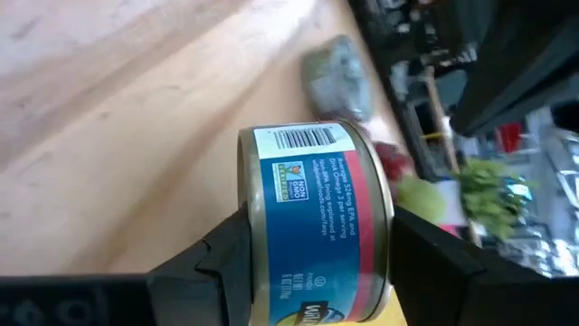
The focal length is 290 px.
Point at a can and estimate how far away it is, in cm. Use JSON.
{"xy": [312, 184], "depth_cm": 9.3}
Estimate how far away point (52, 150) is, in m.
0.106
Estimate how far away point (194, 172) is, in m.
0.154
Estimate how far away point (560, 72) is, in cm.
14.1
